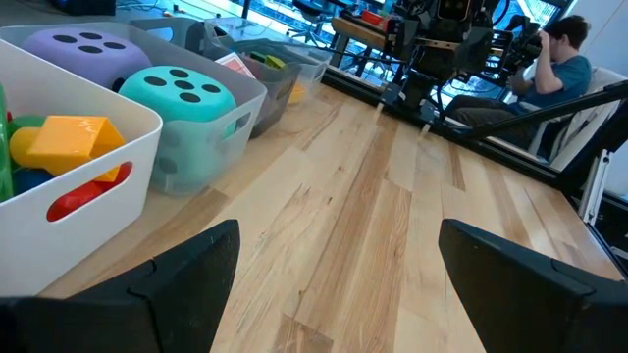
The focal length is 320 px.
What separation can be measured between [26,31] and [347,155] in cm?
36.0

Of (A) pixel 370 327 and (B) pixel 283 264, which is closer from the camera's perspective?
(A) pixel 370 327

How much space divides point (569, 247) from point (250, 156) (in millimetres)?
474

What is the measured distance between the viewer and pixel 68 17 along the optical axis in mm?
2662

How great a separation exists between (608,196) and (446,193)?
445mm

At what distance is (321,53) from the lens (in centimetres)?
60.4

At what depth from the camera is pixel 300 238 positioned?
0.965 ft

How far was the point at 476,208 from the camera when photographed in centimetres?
46.3

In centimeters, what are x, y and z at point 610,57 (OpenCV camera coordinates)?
(292.1, -120.9, 312.0)

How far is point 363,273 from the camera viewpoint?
0.29 meters

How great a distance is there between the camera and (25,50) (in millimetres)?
256

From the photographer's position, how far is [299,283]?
0.25 meters

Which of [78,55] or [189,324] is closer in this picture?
[189,324]

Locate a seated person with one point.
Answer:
(563, 59)

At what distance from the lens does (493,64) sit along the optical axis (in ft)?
1.55

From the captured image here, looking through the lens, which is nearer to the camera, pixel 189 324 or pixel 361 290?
pixel 189 324

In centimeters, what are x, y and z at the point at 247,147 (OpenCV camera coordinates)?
(-8.4, -3.9, 39.1)

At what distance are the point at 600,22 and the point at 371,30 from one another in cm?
284.9
